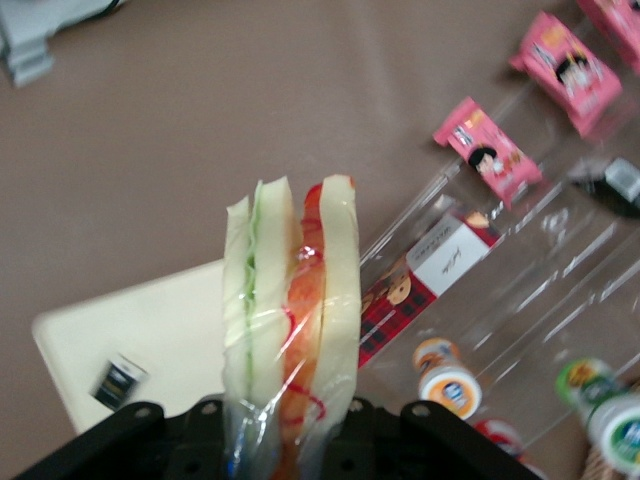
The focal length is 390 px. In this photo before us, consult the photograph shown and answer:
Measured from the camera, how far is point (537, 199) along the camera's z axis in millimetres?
488

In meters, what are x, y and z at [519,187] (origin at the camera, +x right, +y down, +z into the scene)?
(0.223, -0.061, 0.439)

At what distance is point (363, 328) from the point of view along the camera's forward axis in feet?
1.416

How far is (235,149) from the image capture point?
526mm

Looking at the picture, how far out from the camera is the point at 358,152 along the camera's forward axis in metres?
0.507

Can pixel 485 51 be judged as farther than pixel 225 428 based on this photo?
Yes

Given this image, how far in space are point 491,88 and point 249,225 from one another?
1.505 feet

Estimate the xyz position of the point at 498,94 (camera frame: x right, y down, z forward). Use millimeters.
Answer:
(215, -181, 473)

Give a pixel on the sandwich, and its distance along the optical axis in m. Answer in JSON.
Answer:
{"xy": [292, 320], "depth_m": 0.107}

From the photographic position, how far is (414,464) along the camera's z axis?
96 mm

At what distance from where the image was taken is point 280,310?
107 millimetres

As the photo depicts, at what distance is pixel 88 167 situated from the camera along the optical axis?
558 mm

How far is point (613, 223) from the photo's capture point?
0.483 m

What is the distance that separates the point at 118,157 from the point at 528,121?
1.819 feet

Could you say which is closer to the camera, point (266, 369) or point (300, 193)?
point (266, 369)

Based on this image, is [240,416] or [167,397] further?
[167,397]

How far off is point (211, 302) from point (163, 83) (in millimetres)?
314

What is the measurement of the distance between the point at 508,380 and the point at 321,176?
1.264 feet
